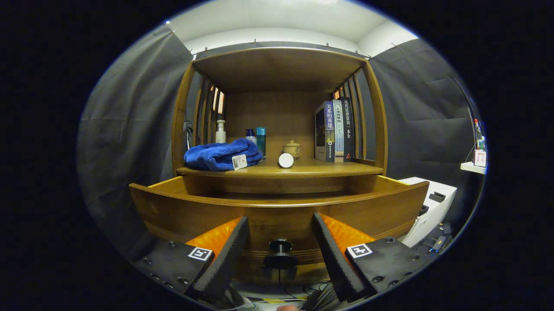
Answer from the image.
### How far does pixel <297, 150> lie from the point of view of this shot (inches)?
It's roughly 22.6 in from the lens.

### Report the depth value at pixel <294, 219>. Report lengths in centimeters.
I'd estimate 14.5 cm.

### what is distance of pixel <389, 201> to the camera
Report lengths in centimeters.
Its depth is about 15.0 cm.

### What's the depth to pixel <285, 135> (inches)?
Close to 25.9 in.

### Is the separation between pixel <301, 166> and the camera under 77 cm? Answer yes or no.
Yes.

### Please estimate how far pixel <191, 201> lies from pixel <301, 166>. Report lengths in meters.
About 0.304 m.

